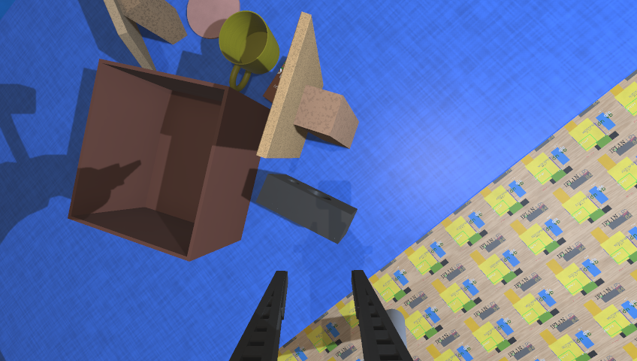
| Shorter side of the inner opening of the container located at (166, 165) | 19 centimeters |
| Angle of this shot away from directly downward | 13° |
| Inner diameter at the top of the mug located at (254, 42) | 8 centimeters |
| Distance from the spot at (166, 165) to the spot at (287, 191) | 27 centimeters |
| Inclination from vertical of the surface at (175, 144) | 90° |
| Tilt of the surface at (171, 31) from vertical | 0° |
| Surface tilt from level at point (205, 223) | 90° |
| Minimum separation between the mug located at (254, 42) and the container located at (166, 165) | 1 centimeter |
